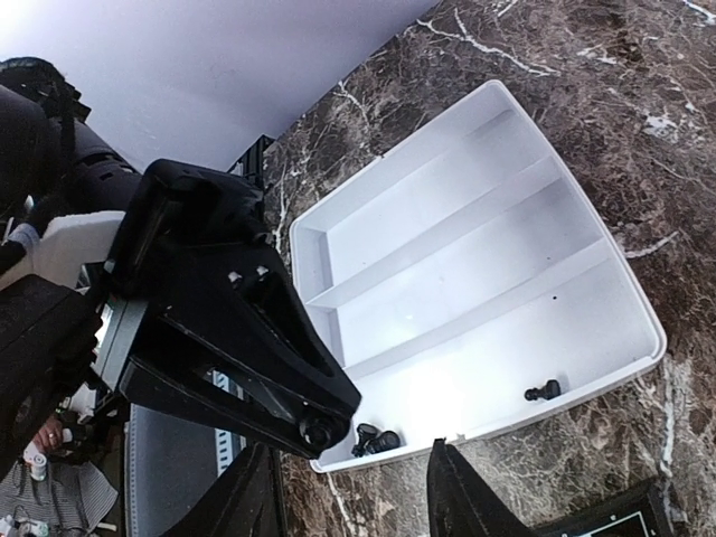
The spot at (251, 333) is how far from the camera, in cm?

11.9

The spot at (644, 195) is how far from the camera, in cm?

21.8

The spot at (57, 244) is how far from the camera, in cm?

9.0

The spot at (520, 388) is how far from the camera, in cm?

23.7

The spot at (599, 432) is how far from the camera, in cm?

19.3

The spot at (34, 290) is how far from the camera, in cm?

7.0

